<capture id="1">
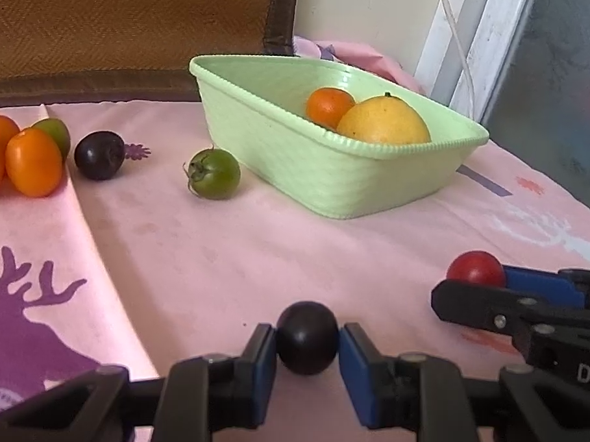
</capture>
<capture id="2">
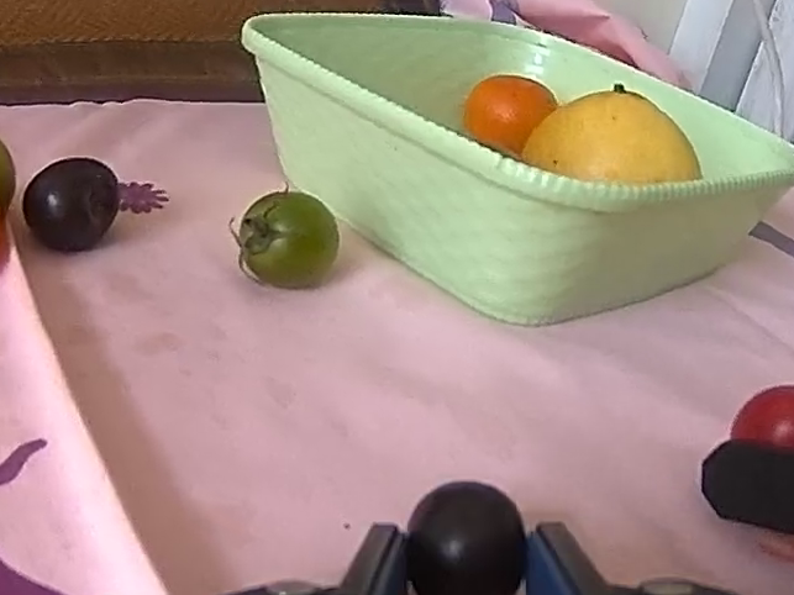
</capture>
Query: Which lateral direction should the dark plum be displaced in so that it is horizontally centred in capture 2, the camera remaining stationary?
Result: right
